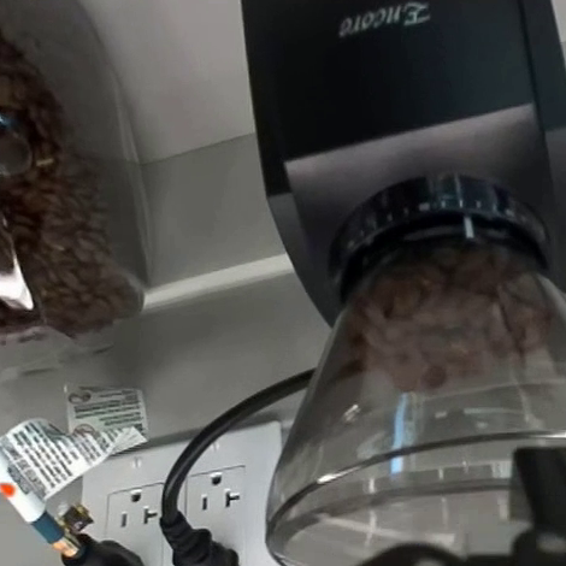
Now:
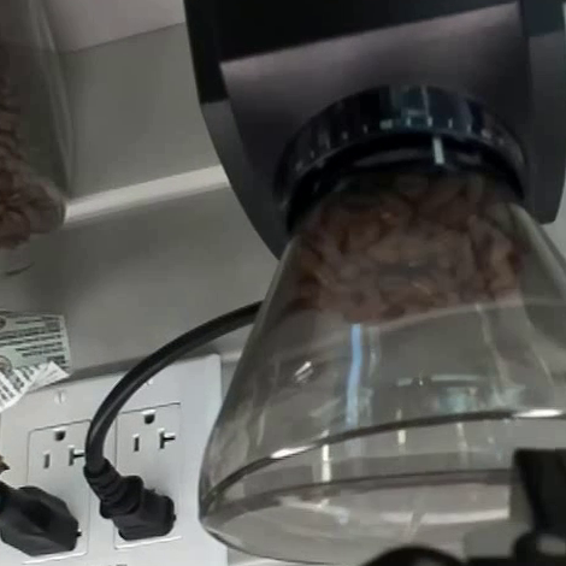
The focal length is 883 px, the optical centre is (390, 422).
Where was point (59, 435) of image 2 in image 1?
[135, 497]
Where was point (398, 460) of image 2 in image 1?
[436, 480]
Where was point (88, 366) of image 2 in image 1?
[161, 435]
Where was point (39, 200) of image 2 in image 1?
[122, 289]
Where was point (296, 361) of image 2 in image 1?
[346, 405]
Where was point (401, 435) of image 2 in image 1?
[438, 458]
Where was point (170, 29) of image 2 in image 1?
[236, 140]
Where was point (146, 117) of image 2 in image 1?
[215, 215]
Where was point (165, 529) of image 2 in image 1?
out of view
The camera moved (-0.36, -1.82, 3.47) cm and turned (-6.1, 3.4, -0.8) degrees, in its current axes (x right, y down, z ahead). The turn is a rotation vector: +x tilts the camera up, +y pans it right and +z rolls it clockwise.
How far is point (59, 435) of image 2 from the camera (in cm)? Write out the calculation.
In image 1: (135, 497)
Lens distortion: small
With the camera's turn undone = (135, 497) rotated by (6.1, -3.4, 0.8) degrees = (78, 399)
Disparity in y = 399 - 435 = -36 px
Pixels from centre = 399 - 422 = -23 px
Depth = (focal length · move down - pixels from centre · move ahead) / disparity = (883 · (-1.82) - (-23) · 3.47) / (-36) = (-1607.06 - (-79.81)) / (-36) = -1527.25 / (-36) = 42.4 cm
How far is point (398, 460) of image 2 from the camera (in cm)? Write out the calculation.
In image 1: (436, 480)
Lens distortion: small
With the camera's turn undone = (436, 480) rotated by (6.1, -3.4, 0.8) degrees = (383, 386)
Disparity in y = 386 - 460 = -74 px
Pixels from centre = 386 - 422 = -36 px
Depth = (focal length · move down - pixels from centre · move ahead) / disparity = (883 · (-1.82) - (-36) · 3.47) / (-74) = (-1607.06 - (-124.92)) / (-74) = -1482.14 / (-74) = 20.0 cm
